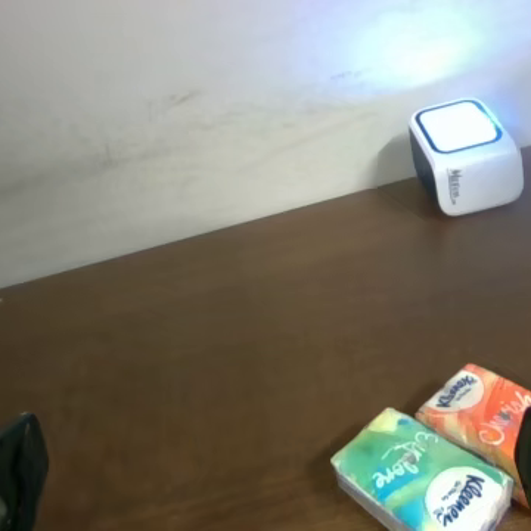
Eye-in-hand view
need to line the fingers up with the orange tissue pack, which way, left or right?

Right

The orange tissue pack: how far in front of the fingers, along the direction the hand points? Use mm. No need to be exact. Spell it out.

One hundred thirty-one millimetres

